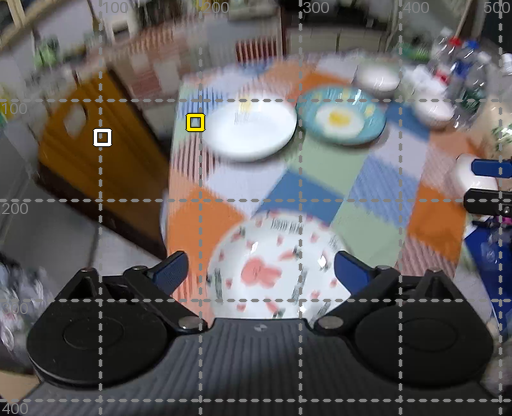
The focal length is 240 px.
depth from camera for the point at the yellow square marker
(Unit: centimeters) Maybe 55.4cm.
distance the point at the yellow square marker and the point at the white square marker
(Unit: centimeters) My estimate is 25.2cm.
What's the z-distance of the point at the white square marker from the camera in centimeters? Estimated at 50.5cm.
